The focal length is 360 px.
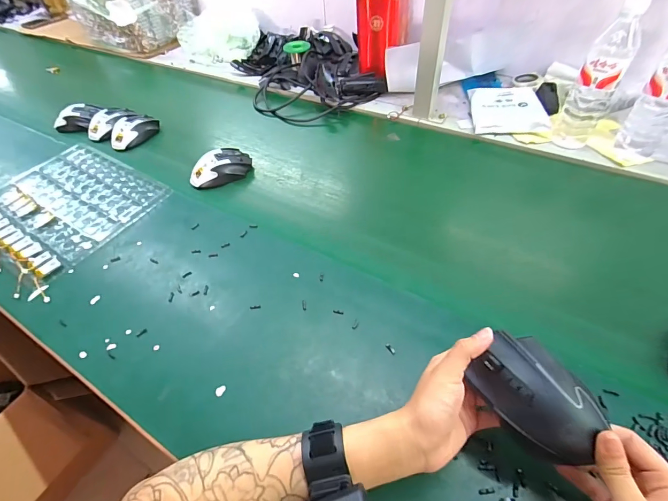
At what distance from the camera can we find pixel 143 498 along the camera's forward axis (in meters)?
0.29

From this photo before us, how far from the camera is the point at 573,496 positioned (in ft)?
1.05

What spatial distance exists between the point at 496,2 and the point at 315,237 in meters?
0.65

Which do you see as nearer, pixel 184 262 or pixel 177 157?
pixel 184 262

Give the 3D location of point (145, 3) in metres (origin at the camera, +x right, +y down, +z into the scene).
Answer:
(-0.556, -0.729, 1.024)

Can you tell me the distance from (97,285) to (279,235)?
0.27m

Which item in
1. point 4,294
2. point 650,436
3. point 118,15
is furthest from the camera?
point 118,15

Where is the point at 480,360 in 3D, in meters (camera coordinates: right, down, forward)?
(0.130, 0.098, 0.326)

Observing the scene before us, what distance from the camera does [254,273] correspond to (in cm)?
50.8

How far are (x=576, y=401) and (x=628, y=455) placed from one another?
0.05 meters

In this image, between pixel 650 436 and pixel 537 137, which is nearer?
pixel 650 436

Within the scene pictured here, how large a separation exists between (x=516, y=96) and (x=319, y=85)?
1.390 ft

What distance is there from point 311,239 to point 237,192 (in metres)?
0.18

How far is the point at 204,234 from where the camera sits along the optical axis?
22.21 inches

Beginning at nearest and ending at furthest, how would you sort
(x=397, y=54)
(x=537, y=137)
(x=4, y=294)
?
(x=4, y=294), (x=537, y=137), (x=397, y=54)

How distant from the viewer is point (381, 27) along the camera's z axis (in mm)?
768

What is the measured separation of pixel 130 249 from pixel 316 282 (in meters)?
0.31

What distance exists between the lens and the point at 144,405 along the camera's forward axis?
0.40 m

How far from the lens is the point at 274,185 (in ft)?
2.11

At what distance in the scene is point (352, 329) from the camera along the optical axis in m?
0.44

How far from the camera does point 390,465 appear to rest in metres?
0.29

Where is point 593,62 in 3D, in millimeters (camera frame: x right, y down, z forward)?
(408, -297, 566)
